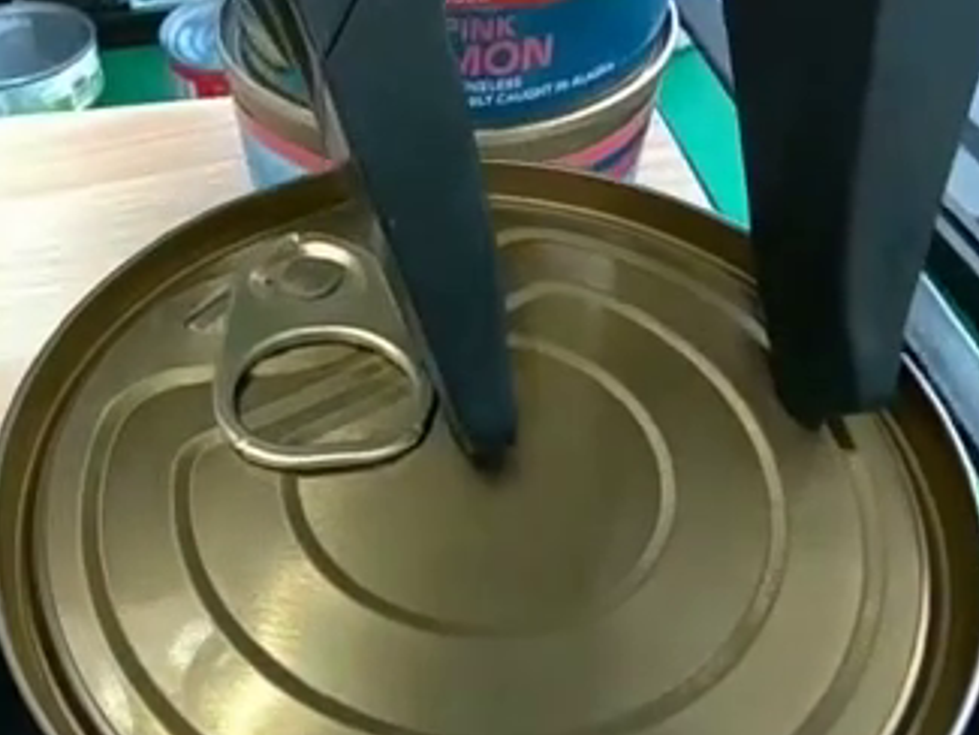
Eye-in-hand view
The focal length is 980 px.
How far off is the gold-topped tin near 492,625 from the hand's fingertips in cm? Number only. 3.3
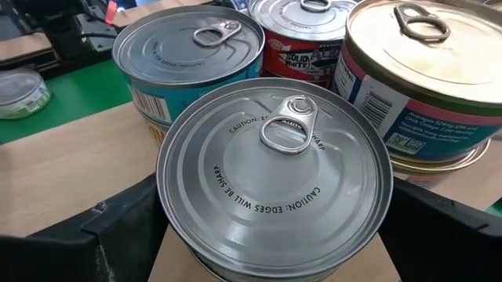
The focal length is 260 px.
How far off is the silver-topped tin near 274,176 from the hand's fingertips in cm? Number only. 2.6
